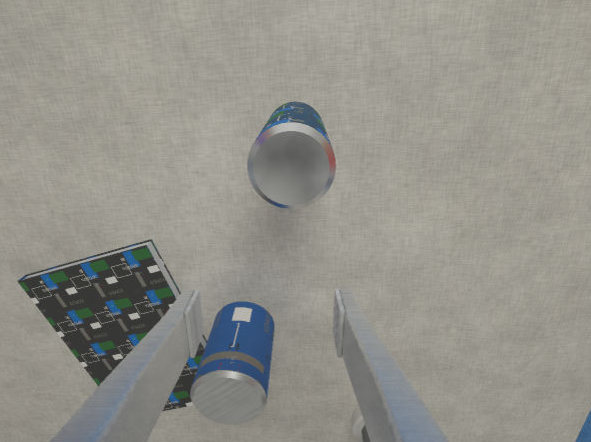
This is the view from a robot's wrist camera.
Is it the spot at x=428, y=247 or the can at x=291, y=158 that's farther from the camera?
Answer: The spot at x=428, y=247.
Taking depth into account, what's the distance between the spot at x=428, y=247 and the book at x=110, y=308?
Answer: 372 millimeters.
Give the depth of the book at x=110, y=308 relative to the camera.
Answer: 395 millimeters.
